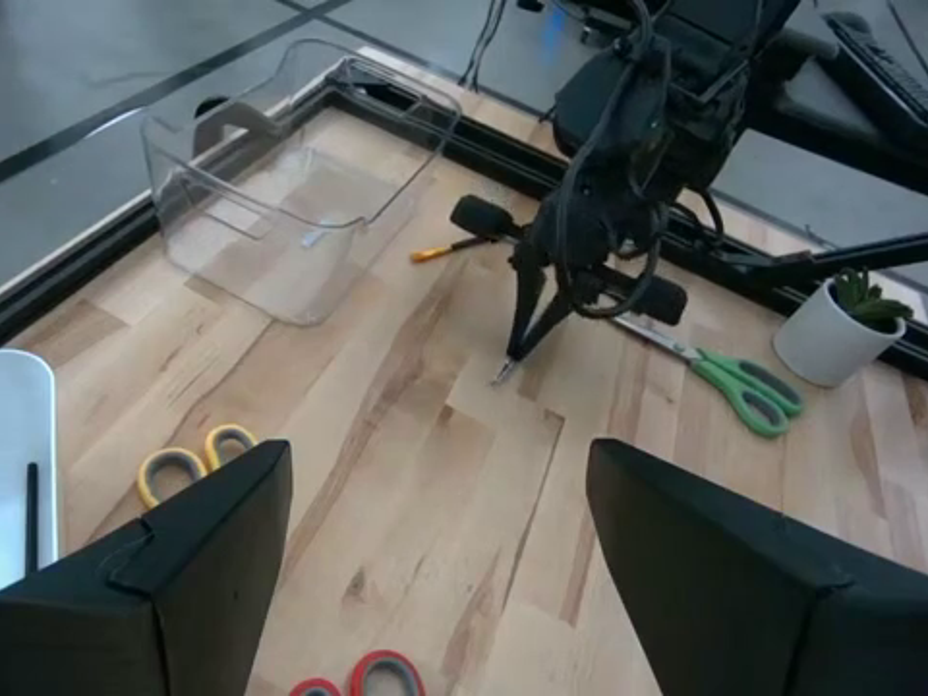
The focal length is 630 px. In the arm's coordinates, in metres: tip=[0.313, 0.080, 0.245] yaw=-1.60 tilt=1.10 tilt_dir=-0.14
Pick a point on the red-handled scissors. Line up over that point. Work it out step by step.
Red-handled scissors: pixel (385, 660)
Going straight down, the gripper lands: below the image
Offset right in the image ≈ 0.046 m
Offset up in the image ≈ 0.044 m
Image right, in the arm's axes = (cos(yaw), sin(yaw)) = (cos(-1.60), sin(-1.60)) = (-0.029, -1.000)
Image up, in the arm's axes = (-sin(yaw), cos(yaw)) = (1.000, -0.029)
Move = offset right * image right + offset up * image up = 0.046 * (-0.029, -1.000) + 0.044 * (1.000, -0.029) = (0.043, -0.047) m
Goal = tip + move = (0.313, 0.080) + (0.043, -0.047) = (0.356, 0.033) m
Length of the move = sqrt(0.043^2 + (-0.047)^2) = 0.064 m
Already lined up (within 0.02 m)? 0.064 >= 0.02, so no
